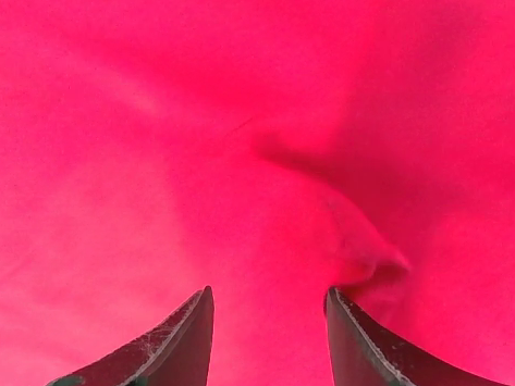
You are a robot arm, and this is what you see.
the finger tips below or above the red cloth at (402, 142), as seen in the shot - below
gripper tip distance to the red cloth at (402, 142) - 7.2 centimeters
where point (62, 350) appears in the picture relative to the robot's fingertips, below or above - below
